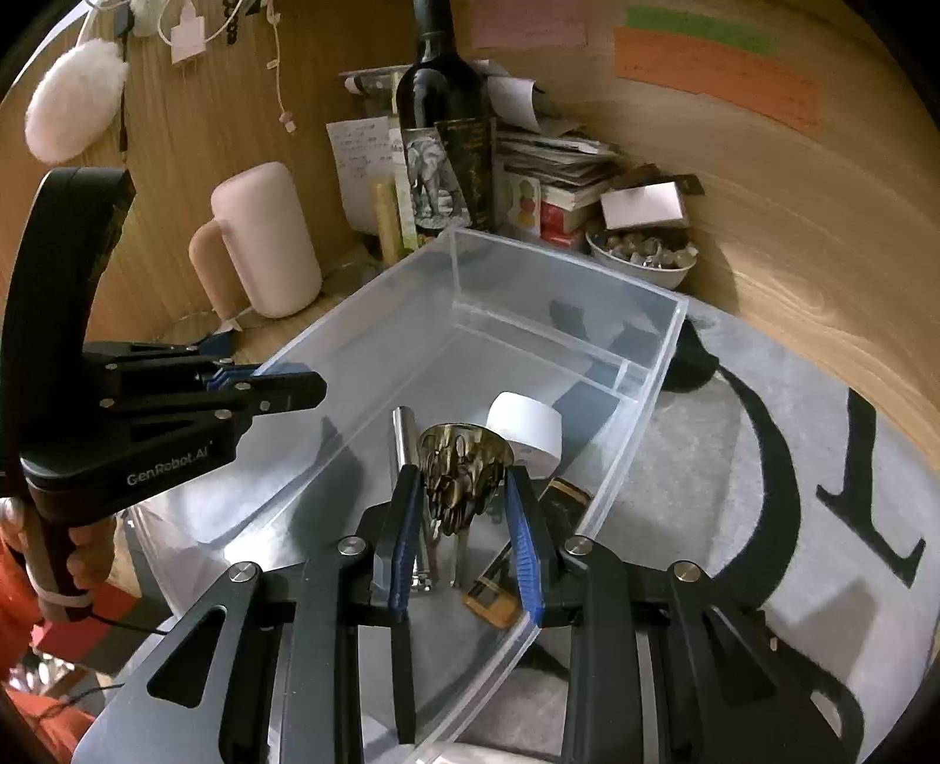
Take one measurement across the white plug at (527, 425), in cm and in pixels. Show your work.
Actual size ≈ 4.4 cm
Edge pixels: (499, 394), (560, 462)
Size in the image = sqrt((560 - 499)^2 + (462 - 394)^2) = 91 px
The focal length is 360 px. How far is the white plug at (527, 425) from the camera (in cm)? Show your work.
Depth = focal length * actual size / size in the image = 360 * 4.4 / 91 = 17.4 cm
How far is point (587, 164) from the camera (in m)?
0.242
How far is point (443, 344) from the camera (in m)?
0.266
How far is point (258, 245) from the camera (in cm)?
27.0
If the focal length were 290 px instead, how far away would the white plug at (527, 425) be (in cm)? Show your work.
Depth = focal length * actual size / size in the image = 290 * 4.4 / 91 = 14.0 cm
